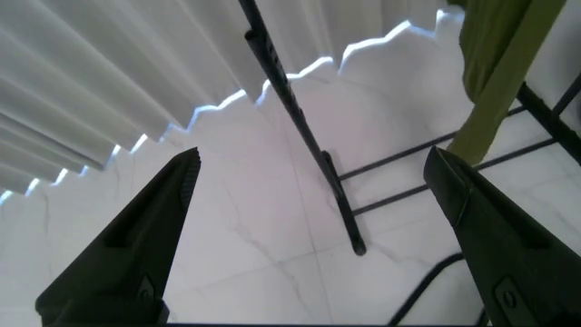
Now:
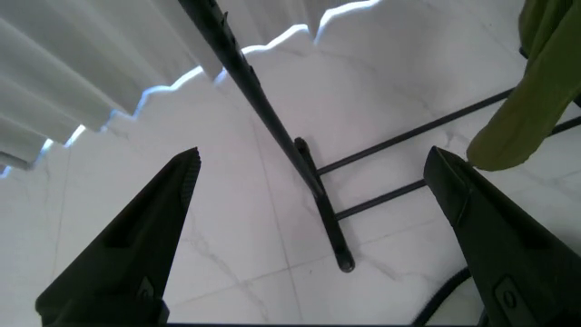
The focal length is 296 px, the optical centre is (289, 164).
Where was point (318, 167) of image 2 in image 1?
[339, 174]
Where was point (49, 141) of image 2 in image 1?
[117, 147]
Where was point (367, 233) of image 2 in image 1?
[377, 227]
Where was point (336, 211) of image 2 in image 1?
[353, 208]
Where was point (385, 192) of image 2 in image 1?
[392, 195]
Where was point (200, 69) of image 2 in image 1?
[243, 92]
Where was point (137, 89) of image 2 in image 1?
[190, 107]
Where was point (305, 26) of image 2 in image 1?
[330, 59]
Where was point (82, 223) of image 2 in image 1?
hidden
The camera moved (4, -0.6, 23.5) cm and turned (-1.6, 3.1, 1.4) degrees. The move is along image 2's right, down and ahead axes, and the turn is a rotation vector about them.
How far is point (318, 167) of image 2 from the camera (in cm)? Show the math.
Same point in image 1: (339, 174)
Lens distortion: small
Corrected for the turn = (339, 174) rotated by (1.6, -3.1, -1.4) degrees = (323, 165)
Disparity in x = 323 - 318 = 5 px, too small to triangulate
Depth ~ 87.7 cm
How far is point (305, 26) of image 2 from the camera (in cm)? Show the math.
Same point in image 1: (330, 59)
Lens distortion: small
Corrected for the turn = (330, 59) rotated by (1.6, -3.1, -1.4) degrees = (311, 49)
Disparity in y = 49 - 26 = 23 px
Pixels from centre = 49 - 164 = -115 px
Depth = (focal length * move down - pixels from centre * move ahead) / disparity = (296 * (-0.6) - (-115) * 23.5) / 23 = (-177.6 - (-2702.5)) / 23 = 2524.9 / 23 = 109.8 cm
